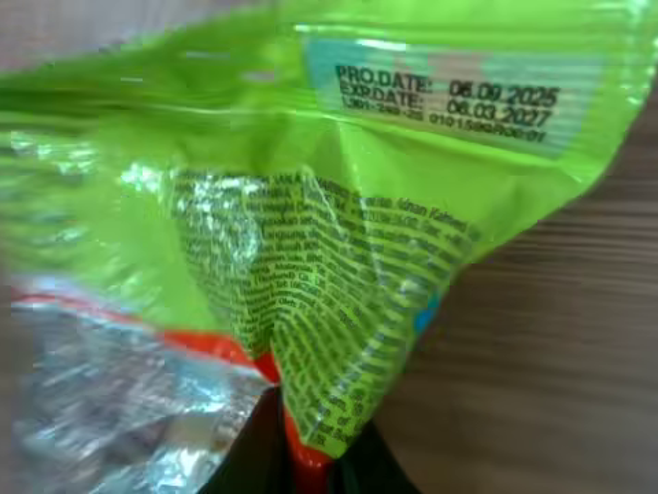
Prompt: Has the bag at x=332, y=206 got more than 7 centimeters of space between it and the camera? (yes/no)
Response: Yes

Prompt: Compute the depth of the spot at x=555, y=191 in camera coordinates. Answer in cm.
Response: That's 8.7 centimeters.

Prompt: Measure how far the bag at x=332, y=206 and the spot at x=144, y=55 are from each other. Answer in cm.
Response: It comes to 6.3 centimeters.

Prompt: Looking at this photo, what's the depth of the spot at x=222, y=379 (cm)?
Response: The spot at x=222, y=379 sits about 11.9 centimeters away.

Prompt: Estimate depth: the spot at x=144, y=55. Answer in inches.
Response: 4.2 inches or so.

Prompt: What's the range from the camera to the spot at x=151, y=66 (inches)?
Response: 4.2 inches.

